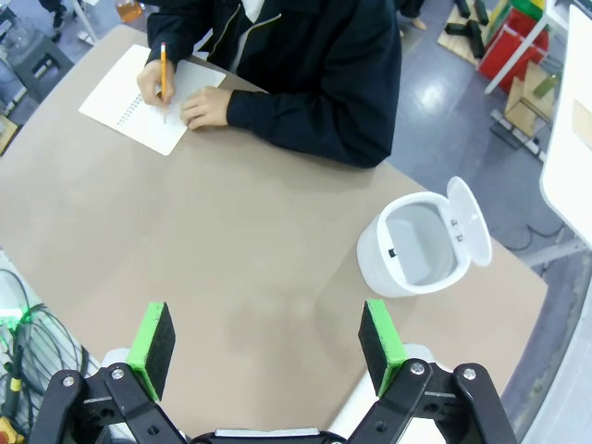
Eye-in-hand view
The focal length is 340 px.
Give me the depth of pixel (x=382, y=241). 42.6 centimetres.
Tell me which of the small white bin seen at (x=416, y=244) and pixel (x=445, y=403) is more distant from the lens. The small white bin seen at (x=416, y=244).
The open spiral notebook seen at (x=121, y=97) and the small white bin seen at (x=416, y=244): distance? 66.0 centimetres.
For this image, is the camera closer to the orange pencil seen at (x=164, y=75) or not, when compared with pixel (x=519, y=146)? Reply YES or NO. YES.
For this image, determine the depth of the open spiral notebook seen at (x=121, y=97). 61.3 centimetres.
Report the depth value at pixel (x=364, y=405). 48.3 centimetres.
